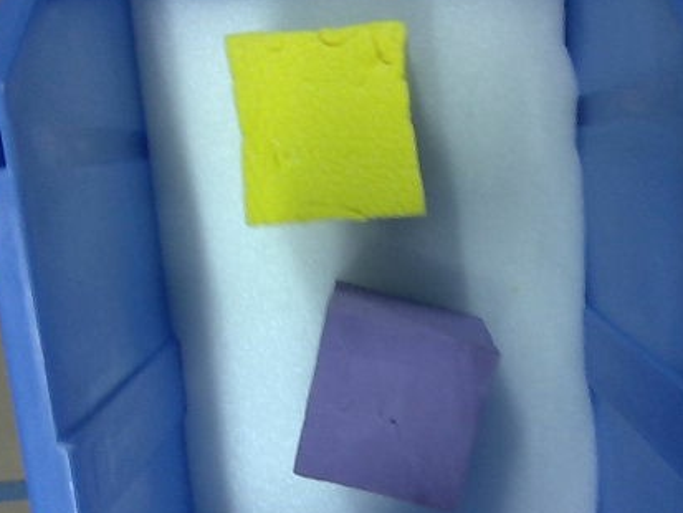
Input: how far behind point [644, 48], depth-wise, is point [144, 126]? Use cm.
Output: 8.3 cm
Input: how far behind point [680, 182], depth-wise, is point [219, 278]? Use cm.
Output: 10.4 cm
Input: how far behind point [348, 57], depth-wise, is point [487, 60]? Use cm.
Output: 5.8 cm
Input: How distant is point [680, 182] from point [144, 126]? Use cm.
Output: 20.2 cm
